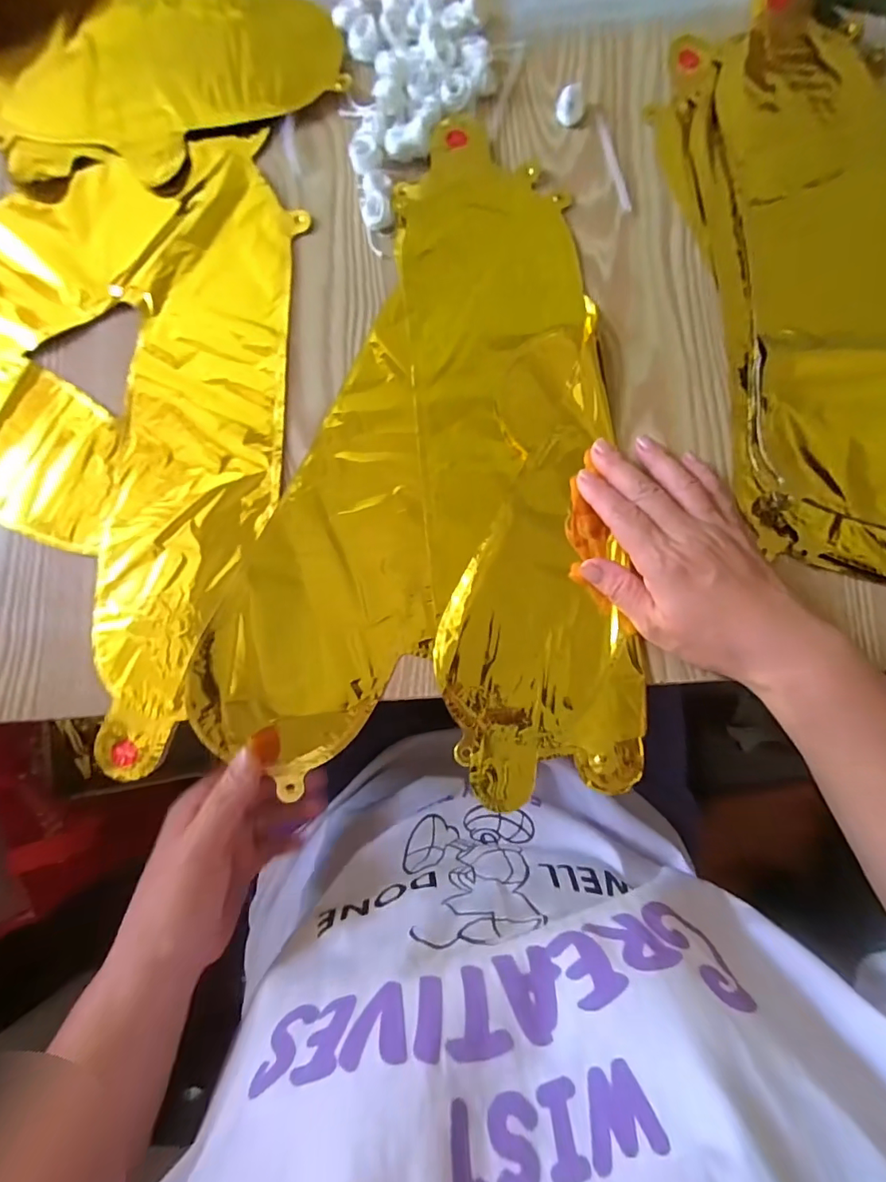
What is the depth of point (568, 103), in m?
0.348
